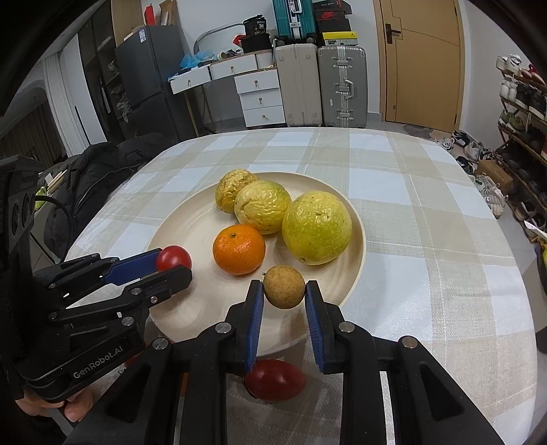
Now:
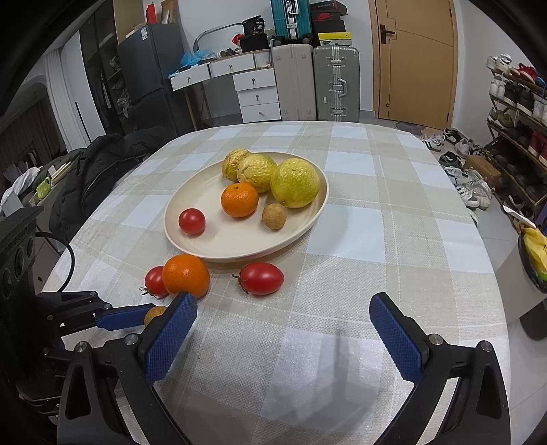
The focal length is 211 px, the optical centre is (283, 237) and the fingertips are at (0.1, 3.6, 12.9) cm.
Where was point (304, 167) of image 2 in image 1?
[333, 209]
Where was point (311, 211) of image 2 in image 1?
[340, 267]
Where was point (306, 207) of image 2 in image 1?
[332, 261]
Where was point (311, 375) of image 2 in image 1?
out of view
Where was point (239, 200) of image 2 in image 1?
[237, 255]
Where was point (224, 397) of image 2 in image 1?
out of view
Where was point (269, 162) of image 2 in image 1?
[279, 194]
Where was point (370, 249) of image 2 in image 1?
[416, 322]
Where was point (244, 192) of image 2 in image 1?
[245, 245]
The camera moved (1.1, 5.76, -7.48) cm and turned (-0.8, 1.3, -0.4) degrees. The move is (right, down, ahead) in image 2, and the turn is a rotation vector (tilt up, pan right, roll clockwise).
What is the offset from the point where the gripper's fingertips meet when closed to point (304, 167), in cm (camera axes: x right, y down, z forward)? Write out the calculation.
Same point in image 1: (333, 209)
Lens distortion: too large to triangulate
Depth ≈ 23.8 cm
Right of the camera ≈ 2.5 cm
Down from the camera ≈ -8.2 cm
From the fingertips = (right, down, depth) - fingertips = (2.5, -8.2, 23.8) - (0.1, 3.6, 12.9) = (2.4, -11.8, 10.9) cm
Is that point where the fingertips would close? no
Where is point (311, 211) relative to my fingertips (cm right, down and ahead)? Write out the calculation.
Same point in image 1: (340, 267)
Lens distortion: small
With the camera's turn undone = (340, 267) rotated by (0.8, -1.3, 0.4) degrees = (335, 264)
Shift in y = 264 - 211 = 53 px
Pixels from centre = 264 - 237 = 27 px
Depth = (focal length · move down - pixels from centre · move ahead) / shift = (211 · 5.76 - 27 · (-7.48)) / 53 = (1215.36 - (-201.96)) / 53 = 1417.32 / 53 = 26.7 cm
Right of the camera ≈ 3.7 cm
Down from the camera ≈ -3.4 cm
From the fingertips = (right, down, depth) - fingertips = (3.7, -3.4, 26.7) - (0.1, 3.6, 12.9) = (3.6, -7.0, 13.8) cm
Is that point where the fingertips would close? no
